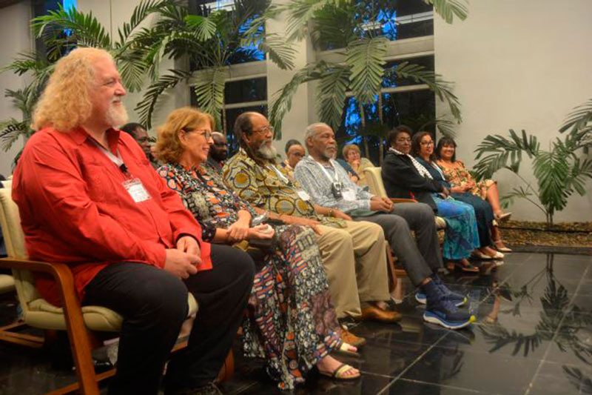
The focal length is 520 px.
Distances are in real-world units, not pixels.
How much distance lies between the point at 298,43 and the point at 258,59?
41.9 inches

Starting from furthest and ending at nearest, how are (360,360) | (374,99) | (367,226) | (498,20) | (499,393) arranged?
(498,20) → (374,99) → (367,226) → (360,360) → (499,393)

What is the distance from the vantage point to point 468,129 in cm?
705

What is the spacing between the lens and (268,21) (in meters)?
8.08

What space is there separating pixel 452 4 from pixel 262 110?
3592mm

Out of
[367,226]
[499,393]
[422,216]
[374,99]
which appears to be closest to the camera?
[499,393]

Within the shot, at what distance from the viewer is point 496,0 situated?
6.83 m

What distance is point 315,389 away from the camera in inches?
86.9

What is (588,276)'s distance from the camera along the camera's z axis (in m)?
4.35

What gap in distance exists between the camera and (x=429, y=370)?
2.38m

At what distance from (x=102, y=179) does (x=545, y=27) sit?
21.3ft

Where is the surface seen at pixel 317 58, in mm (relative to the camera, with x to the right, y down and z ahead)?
(329, -2159, 8125)

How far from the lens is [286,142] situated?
8.15m

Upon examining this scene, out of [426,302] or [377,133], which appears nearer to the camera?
[426,302]

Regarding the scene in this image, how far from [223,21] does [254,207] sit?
17.4 ft

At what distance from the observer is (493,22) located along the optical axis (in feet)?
22.6

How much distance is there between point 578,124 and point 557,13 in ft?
5.19

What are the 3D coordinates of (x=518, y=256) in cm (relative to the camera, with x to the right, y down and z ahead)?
(233, 61, 545)

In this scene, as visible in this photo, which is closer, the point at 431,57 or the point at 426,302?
the point at 426,302

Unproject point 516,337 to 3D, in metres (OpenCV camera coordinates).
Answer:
(1.20, 0.76, 2.83)

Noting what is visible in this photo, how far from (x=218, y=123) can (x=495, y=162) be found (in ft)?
11.6

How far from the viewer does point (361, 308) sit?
324cm

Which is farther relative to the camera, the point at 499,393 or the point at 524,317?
the point at 524,317
